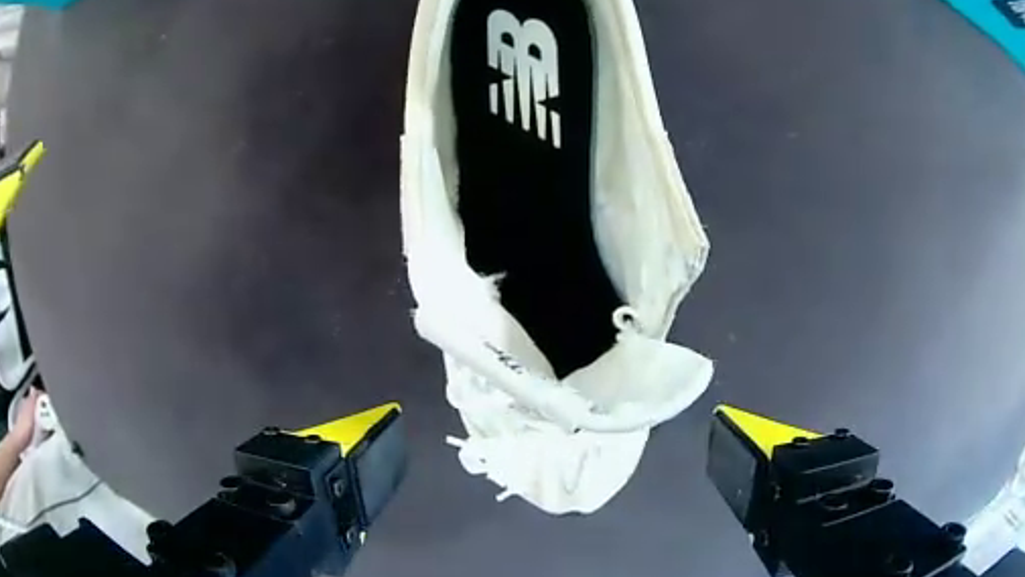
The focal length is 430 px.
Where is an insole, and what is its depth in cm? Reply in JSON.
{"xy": [522, 53], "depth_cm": 16.0}
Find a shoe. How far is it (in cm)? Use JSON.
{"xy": [555, 236], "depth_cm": 18.6}
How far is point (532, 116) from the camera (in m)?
0.169
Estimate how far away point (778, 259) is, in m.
0.230
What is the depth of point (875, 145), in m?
0.212
